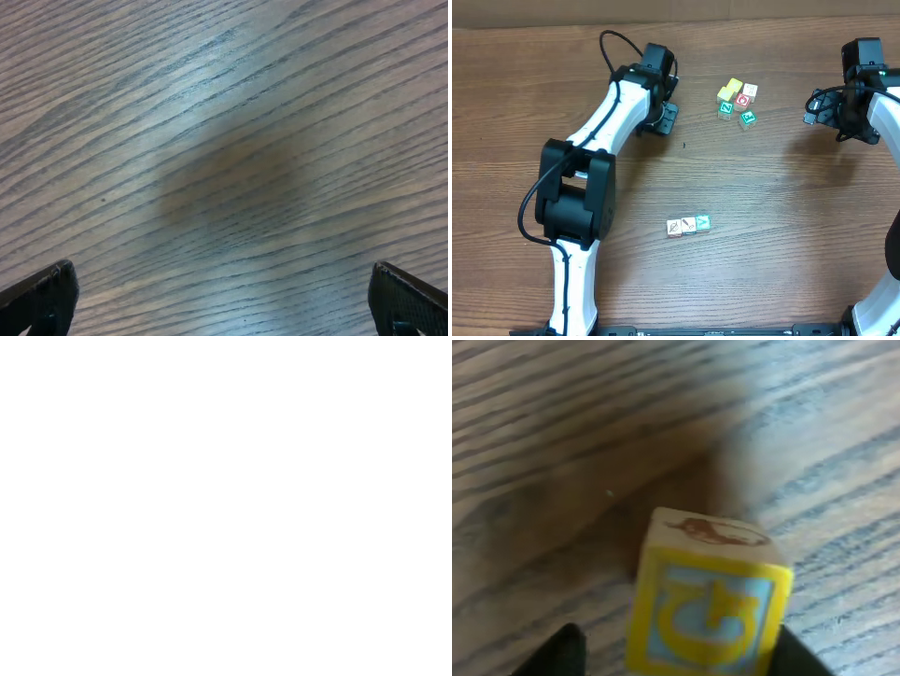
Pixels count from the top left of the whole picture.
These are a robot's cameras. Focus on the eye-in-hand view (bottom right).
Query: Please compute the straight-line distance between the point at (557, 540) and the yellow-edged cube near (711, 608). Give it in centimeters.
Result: 5.1
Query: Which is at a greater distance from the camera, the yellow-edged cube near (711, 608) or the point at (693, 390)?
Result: point at (693, 390)
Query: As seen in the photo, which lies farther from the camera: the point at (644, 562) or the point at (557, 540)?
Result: point at (557, 540)
